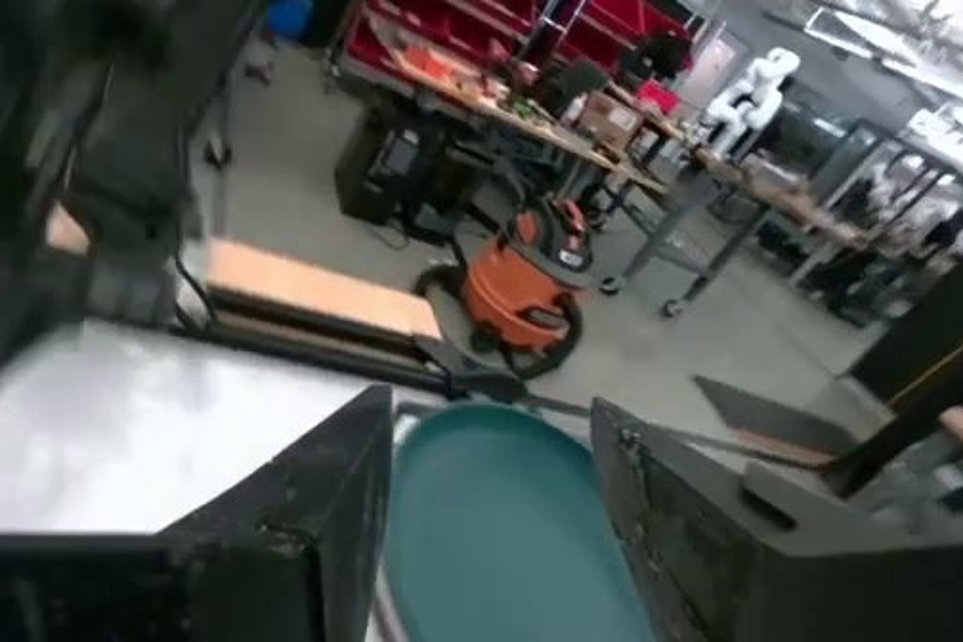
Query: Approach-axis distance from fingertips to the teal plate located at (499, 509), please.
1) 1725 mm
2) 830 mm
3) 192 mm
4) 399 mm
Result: 3) 192 mm
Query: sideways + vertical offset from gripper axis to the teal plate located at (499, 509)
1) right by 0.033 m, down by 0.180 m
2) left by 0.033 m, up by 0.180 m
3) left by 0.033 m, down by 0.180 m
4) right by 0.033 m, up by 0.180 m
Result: 1) right by 0.033 m, down by 0.180 m
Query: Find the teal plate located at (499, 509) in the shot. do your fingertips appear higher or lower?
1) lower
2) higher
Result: 2) higher
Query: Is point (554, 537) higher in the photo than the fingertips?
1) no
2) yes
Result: 1) no
